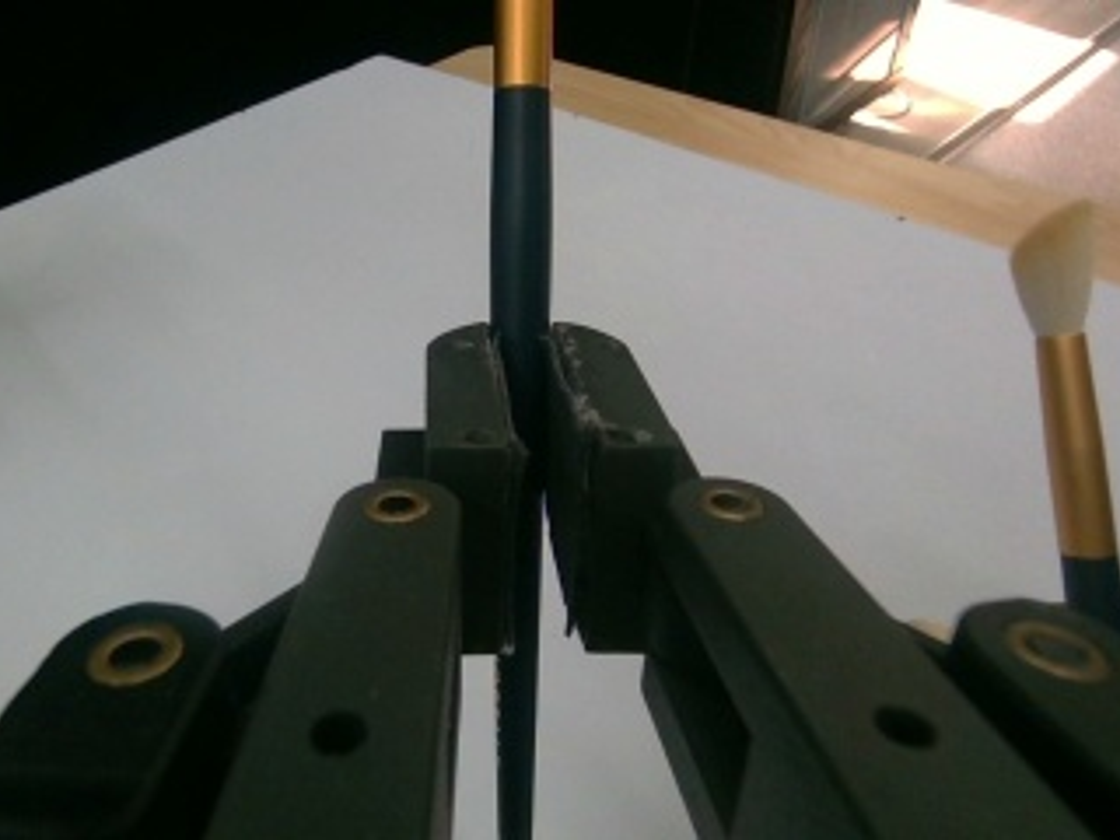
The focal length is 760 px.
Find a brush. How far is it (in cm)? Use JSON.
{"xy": [1055, 250], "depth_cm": 11.6}
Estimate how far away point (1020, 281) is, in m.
0.121
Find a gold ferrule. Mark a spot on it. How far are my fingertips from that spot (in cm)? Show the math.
Where the fingertips would meet: pixel (538, 463), depth ≈ 11.2 cm
Gold ferrule: pixel (1069, 397), depth ≈ 11.8 cm
Ahead = object depth − fingertip depth = 11.8 − 11.2 = 0.6 cm
Right of the fingertips ≈ 8.4 cm
Down from the fingertips ≈ -1.0 cm
Total distance = √(ahead² + right² + down²) = √(0.6² + 8.4² + (-1.0)²) = 8.5 cm
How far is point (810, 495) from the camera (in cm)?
24.4
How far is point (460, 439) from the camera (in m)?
0.077
